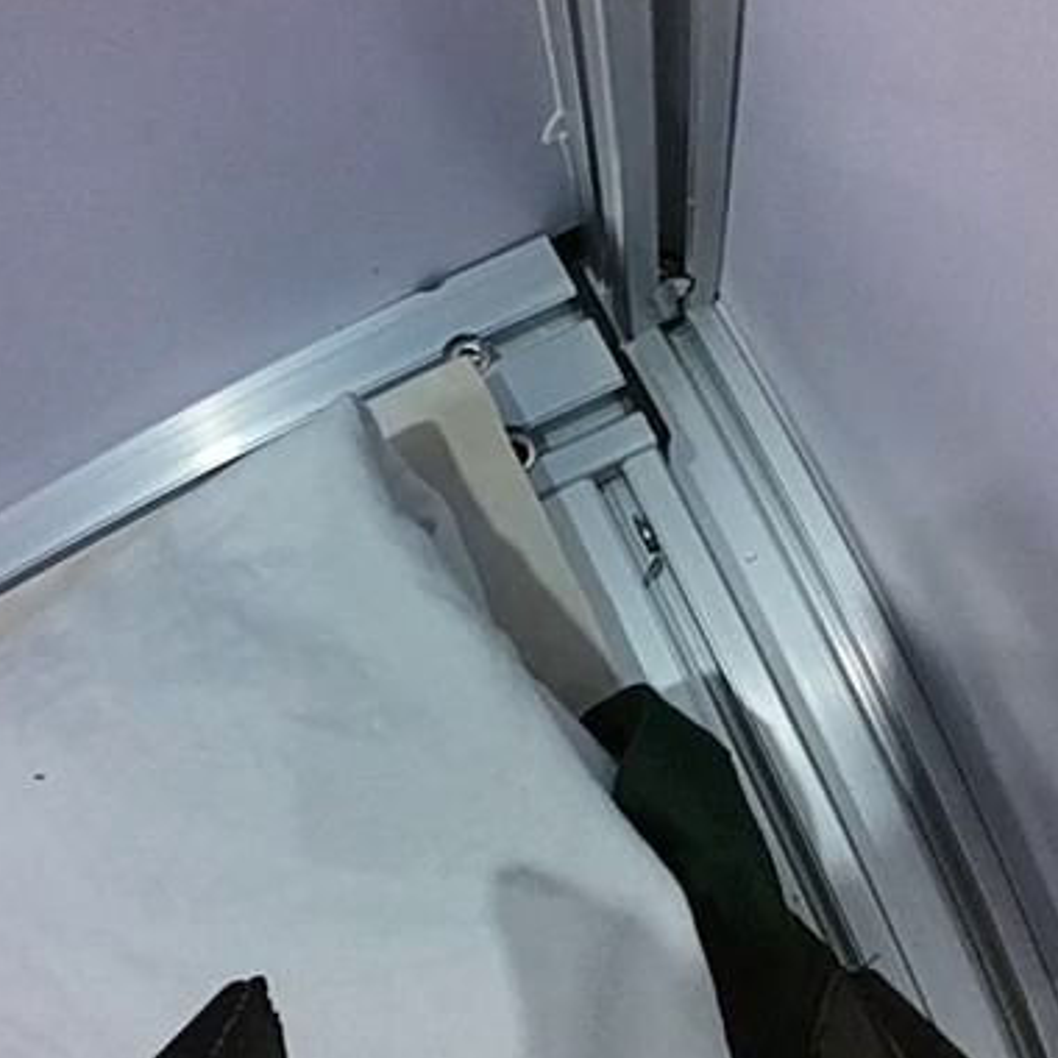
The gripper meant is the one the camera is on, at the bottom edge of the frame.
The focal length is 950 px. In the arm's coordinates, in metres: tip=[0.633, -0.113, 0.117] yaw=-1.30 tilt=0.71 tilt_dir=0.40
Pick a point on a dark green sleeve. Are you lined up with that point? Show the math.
Dark green sleeve: pixel (716, 881)
Spot straight below the gripper: (588, 949)
Offset right in the image ≈ 0.023 m
Offset up in the image ≈ 0.010 m
Image right, in the arm's axes = (cos(yaw), sin(yaw)) = (cos(-1.30), sin(-1.30)) = (0.267, -0.964)
Image up, in the arm's axes = (-sin(yaw), cos(yaw)) = (0.964, 0.267)
Move = offset right × image right + offset up × image up = 0.023 × (0.267, -0.964) + 0.010 × (0.964, 0.267) = (0.016, -0.020) m
Target = tip + move = (0.633, -0.113) + (0.016, -0.020) = (0.649, -0.133) m
Length of the move = √(0.016² + (-0.020)²) = 0.026 m
Lined up (within 0.02 m)? 0.026 ≥ 0.02, so no
